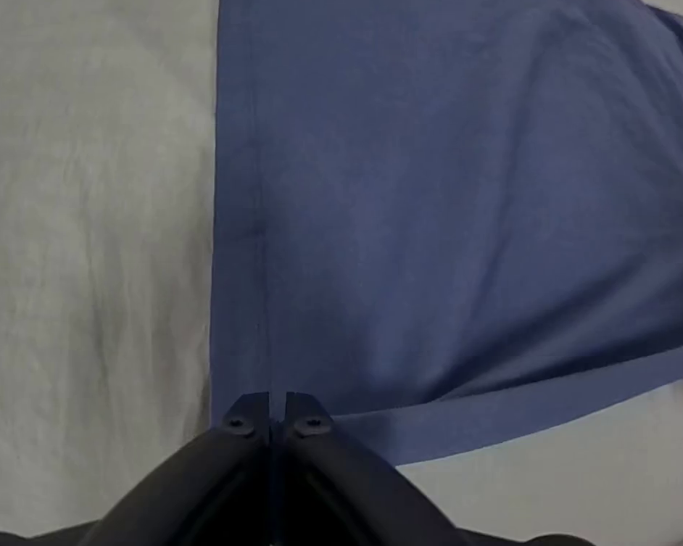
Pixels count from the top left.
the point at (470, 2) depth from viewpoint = 27 centimeters
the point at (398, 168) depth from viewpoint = 19 centimeters
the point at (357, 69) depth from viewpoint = 21 centimeters
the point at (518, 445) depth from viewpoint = 16 centimeters
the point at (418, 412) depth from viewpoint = 15 centimeters
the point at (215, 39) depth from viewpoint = 21 centimeters
